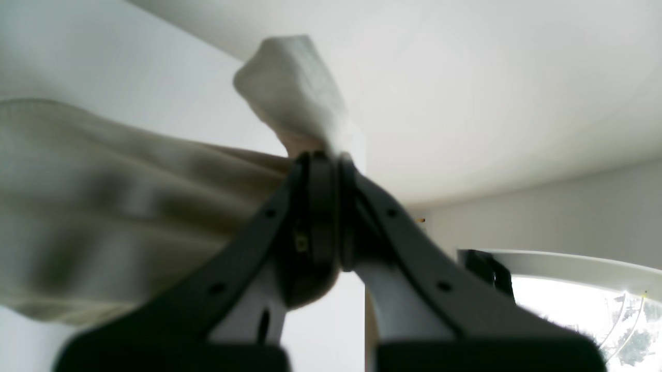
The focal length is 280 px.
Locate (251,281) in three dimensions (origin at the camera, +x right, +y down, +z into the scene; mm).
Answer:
(-18, 21, 62)

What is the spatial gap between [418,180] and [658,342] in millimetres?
1241

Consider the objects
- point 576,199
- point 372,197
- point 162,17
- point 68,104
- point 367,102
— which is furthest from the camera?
point 576,199

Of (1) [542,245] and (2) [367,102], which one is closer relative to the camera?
(2) [367,102]

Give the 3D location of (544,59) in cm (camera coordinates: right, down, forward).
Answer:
(43.4, -26.0, 57.3)

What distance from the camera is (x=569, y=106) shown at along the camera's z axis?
2.334ft

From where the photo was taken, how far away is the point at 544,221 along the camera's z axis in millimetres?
1219

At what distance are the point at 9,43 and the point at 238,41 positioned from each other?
1.065ft

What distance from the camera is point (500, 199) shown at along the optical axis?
4.449 feet

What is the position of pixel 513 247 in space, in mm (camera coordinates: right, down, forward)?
(841, 283, 1311)

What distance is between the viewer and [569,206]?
115.0cm

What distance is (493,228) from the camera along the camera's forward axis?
4.512 feet

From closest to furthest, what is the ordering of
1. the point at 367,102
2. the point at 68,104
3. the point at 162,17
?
the point at 68,104 < the point at 162,17 < the point at 367,102

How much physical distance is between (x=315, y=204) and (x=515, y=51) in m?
0.658

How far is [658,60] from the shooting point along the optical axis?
56.1cm

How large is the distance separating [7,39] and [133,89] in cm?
13.0

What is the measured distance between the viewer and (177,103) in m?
0.427

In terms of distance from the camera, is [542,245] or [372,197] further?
[542,245]

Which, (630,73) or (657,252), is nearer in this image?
(630,73)

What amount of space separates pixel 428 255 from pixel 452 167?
1.102 m

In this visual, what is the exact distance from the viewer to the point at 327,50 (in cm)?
57.3

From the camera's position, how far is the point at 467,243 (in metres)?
1.467

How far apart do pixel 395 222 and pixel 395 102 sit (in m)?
0.701
